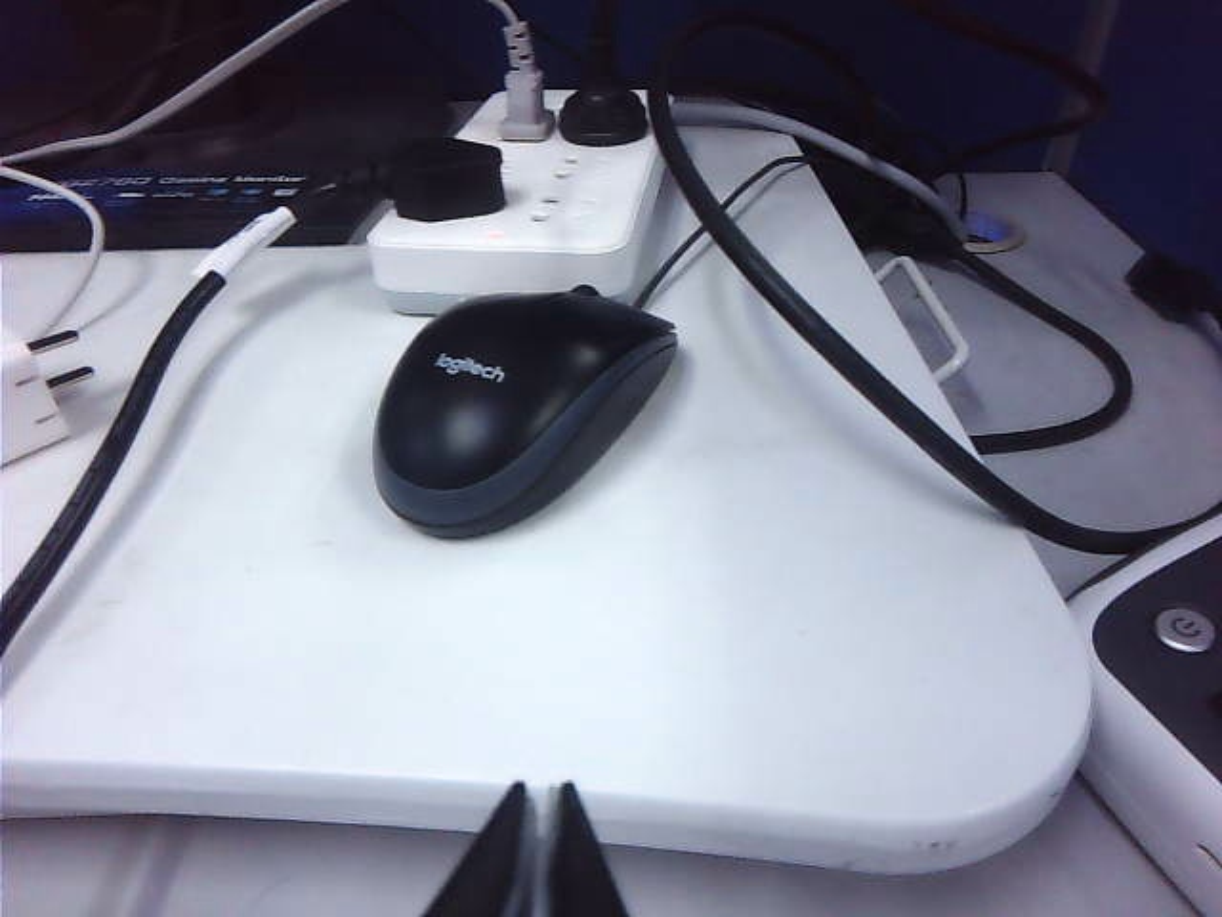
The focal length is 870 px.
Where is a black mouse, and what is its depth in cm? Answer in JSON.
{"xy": [516, 390], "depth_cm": 22.0}
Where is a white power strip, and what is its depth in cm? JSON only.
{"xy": [569, 228], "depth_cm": 30.0}
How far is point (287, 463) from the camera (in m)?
0.242
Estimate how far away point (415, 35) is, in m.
0.516
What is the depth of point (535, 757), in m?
0.168
